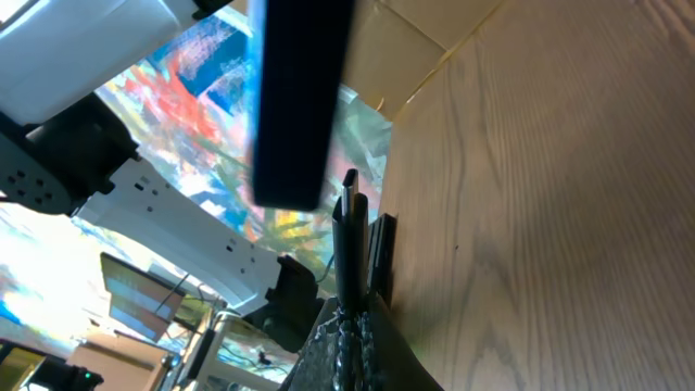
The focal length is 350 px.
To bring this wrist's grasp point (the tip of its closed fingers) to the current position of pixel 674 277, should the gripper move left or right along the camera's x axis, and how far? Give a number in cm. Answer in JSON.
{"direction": "right", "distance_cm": 20.2}

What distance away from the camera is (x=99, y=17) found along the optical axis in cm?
19.9

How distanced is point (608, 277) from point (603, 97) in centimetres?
18.1

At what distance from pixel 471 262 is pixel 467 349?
90 millimetres

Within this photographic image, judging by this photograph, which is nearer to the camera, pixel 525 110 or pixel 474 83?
pixel 525 110

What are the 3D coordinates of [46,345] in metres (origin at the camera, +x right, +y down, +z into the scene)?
(-3.334, 1.705, 3.905)

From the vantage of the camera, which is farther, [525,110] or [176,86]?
[176,86]

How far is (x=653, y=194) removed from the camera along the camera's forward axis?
247 mm

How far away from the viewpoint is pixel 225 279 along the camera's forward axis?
37.2cm

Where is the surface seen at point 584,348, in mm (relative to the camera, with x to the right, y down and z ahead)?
(164, 105, 237)

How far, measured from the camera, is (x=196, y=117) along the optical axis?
1032 millimetres

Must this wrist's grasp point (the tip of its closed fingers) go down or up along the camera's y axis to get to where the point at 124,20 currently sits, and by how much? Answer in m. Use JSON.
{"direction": "up", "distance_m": 0.133}

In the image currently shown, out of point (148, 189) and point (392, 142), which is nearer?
point (148, 189)

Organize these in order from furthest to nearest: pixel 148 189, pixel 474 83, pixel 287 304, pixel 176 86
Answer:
pixel 176 86
pixel 474 83
pixel 287 304
pixel 148 189

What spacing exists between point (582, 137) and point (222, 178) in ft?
3.61

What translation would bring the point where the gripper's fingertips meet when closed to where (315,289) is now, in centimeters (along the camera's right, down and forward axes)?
(-3.5, 8.3, 33.9)

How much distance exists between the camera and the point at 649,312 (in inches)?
8.46

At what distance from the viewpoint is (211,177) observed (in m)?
1.23

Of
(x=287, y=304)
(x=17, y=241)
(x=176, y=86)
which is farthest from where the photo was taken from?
(x=17, y=241)

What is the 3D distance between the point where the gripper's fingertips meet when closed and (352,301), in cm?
1.5

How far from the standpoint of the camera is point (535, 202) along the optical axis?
338 mm

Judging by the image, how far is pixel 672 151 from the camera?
0.25m

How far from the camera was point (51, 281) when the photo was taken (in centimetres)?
238.8

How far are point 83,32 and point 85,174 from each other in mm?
143

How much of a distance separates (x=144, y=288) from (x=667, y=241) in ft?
6.09

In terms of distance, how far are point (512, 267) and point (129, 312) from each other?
2344mm

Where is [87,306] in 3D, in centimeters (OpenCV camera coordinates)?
(-193.2, 85.2, 262.4)
